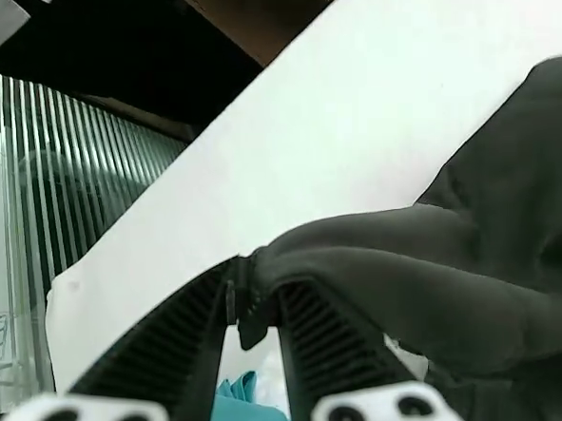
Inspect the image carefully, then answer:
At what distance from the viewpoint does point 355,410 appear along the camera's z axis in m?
0.075

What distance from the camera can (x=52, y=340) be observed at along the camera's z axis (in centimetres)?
62.3

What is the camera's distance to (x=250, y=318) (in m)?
0.124

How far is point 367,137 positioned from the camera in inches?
15.67

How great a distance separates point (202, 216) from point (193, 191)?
40 millimetres

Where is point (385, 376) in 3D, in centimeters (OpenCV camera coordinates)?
(2.0, 3.3, 8.5)

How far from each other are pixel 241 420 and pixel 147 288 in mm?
256

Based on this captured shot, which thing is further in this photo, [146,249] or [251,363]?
[146,249]

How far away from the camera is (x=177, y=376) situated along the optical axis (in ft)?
0.286

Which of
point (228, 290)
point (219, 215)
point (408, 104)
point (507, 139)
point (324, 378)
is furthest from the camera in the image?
point (219, 215)

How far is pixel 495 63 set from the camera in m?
0.347

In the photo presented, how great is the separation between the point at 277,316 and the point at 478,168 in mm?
234

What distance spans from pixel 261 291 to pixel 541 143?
23.9cm

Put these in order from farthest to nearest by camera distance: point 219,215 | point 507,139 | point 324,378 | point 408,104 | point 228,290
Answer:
1. point 219,215
2. point 408,104
3. point 507,139
4. point 228,290
5. point 324,378

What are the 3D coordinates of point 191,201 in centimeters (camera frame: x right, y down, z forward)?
(-10.9, -1.0, 52.4)

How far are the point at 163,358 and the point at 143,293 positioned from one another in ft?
1.540

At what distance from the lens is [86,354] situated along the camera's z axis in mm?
567

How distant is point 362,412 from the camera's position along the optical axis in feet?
0.243

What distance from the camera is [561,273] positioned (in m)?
0.258

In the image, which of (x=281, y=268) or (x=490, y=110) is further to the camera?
(x=490, y=110)

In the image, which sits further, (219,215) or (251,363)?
(219,215)

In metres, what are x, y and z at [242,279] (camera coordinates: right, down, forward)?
(-0.012, 0.020, 0.126)

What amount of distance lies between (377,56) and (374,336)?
0.375 metres
